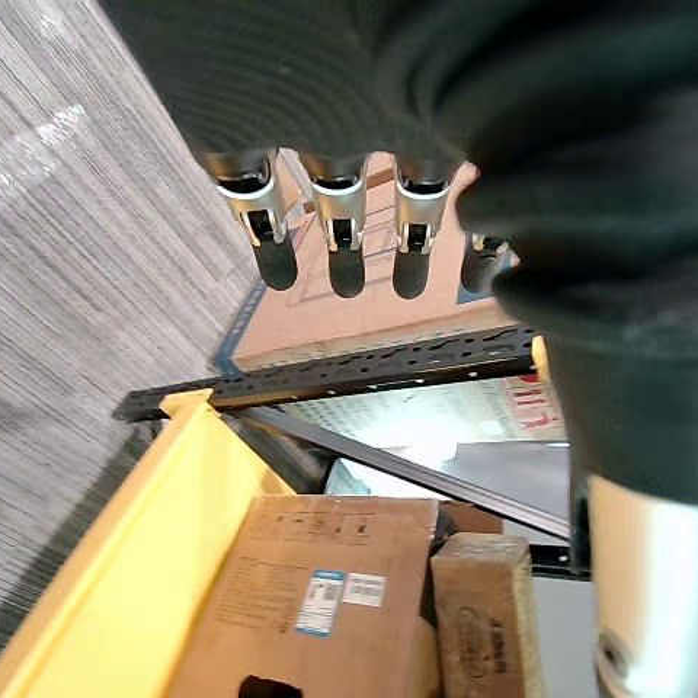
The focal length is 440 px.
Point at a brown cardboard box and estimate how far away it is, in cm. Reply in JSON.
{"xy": [483, 582], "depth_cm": 38.6}
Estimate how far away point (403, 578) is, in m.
0.422
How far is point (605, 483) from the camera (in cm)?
6.2
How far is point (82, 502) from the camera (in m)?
0.581
